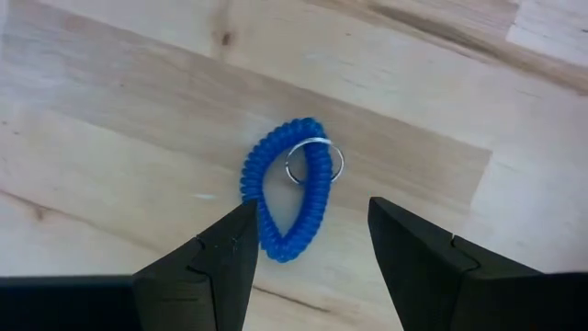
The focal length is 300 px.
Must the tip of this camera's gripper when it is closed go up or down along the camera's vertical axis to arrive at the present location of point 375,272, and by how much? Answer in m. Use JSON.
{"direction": "down", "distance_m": 0.034}

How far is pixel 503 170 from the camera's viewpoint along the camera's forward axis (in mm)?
134

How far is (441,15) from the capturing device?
12.5 cm

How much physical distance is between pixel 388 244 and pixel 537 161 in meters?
0.094

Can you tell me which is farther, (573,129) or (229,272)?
(573,129)

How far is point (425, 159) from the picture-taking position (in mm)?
135

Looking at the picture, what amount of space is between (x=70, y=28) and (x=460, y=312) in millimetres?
176

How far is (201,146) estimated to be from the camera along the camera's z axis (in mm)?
138

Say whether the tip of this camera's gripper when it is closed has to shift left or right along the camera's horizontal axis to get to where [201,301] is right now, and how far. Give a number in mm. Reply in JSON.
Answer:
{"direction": "left", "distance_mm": 27}

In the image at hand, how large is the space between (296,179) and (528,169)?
0.344ft

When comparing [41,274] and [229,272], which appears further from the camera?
[41,274]

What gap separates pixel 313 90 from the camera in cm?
13.2

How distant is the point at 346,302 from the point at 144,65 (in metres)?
0.146

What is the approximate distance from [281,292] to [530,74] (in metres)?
0.150

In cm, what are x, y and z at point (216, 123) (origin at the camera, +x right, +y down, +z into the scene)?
(-3.5, -1.8, 13.6)

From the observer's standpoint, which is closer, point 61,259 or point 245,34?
point 245,34

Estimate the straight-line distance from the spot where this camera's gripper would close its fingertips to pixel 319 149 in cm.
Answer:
3.3

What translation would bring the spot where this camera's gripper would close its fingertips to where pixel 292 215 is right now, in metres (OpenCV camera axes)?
(-0.011, 0.006, 0.032)

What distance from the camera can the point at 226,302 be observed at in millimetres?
68

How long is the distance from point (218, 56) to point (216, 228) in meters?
0.083

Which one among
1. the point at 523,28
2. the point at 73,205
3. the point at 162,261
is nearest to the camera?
the point at 162,261

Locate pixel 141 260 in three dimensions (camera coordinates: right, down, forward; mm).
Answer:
(-75, 48, 148)

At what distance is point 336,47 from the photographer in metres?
0.128

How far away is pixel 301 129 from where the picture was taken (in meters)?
0.131

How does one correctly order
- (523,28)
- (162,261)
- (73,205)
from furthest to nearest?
(73,205) → (523,28) → (162,261)

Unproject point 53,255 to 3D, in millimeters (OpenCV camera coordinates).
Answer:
(-121, 46, 150)

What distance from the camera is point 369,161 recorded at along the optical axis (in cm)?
13.6
